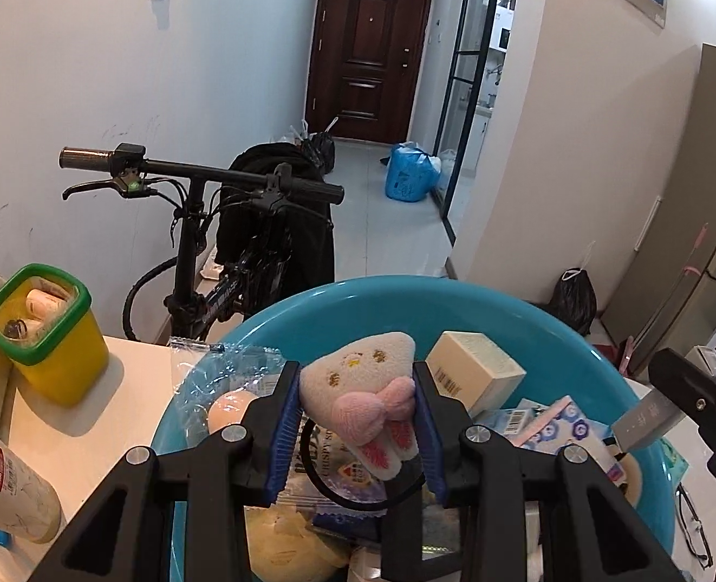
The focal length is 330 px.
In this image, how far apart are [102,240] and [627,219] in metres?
2.104

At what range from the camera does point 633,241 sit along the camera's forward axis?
127.9 cm

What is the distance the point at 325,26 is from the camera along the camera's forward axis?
271.0cm

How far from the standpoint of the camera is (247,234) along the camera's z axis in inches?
35.39

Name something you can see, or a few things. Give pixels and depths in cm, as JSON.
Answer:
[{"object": "teal basin", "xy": [464, 298], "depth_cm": 27.4}, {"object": "plush toy", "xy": [357, 394], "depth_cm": 9.9}]

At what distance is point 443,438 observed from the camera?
0.077 m

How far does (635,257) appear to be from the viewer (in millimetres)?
1316

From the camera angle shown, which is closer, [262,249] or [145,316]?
[262,249]

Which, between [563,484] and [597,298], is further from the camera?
[597,298]

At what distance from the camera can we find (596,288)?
147.9 centimetres

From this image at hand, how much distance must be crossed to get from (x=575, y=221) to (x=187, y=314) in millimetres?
1516

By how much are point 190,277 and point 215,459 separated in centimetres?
54.4

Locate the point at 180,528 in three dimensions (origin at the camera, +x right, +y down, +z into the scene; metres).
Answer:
(-0.073, 0.099, 0.097)

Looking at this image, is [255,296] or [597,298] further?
[597,298]

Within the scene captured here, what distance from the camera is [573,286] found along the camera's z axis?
1.367 m

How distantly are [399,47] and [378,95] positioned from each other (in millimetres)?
612

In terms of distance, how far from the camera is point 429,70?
8.855 ft

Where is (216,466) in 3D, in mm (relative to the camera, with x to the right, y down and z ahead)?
(-32, 40, 64)
